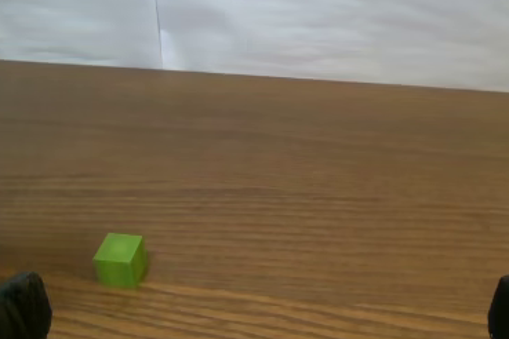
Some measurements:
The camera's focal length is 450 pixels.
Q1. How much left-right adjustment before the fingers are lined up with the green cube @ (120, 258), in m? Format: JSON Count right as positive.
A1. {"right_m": -0.103}

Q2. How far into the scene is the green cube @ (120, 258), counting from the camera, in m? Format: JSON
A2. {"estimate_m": 0.308}

